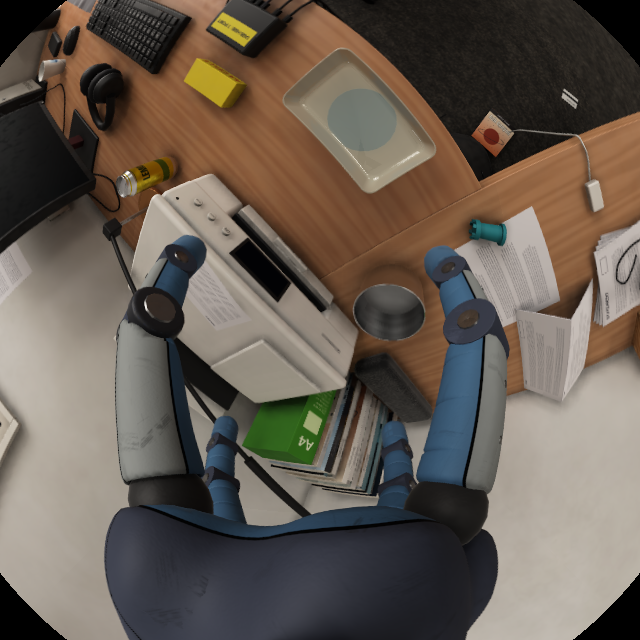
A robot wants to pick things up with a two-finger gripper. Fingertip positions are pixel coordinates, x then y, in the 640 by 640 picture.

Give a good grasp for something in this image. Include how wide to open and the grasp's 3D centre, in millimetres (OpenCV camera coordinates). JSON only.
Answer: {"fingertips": [[393, 288], [401, 262]], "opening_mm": 51, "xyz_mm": [125, -71, 378]}

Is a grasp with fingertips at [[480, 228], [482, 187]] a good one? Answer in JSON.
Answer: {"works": false, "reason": "finger_hits_object"}

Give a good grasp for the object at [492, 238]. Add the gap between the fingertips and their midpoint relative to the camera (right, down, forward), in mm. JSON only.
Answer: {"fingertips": [[483, 242], [487, 215]], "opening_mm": 46, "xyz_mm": [255, -140, 301]}

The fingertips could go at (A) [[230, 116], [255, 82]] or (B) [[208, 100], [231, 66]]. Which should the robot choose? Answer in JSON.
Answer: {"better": "B", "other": "slips"}

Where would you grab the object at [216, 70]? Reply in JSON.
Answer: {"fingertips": [[204, 100], [234, 64]]}

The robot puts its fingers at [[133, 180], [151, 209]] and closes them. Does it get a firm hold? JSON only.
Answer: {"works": false, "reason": "finger_hits_object"}

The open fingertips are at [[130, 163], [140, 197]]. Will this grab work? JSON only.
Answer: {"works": true}

